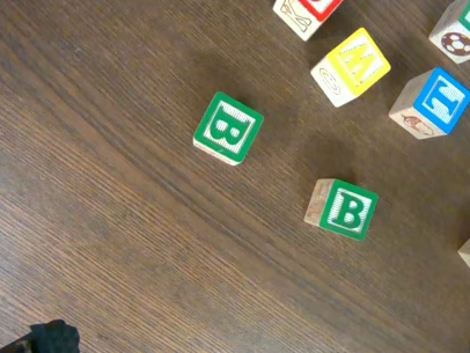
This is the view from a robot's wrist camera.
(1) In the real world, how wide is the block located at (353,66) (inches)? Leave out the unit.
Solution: 1.5
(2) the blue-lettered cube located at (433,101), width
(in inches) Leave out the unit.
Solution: 1.6
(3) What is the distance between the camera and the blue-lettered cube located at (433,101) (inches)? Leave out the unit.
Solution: 8.9
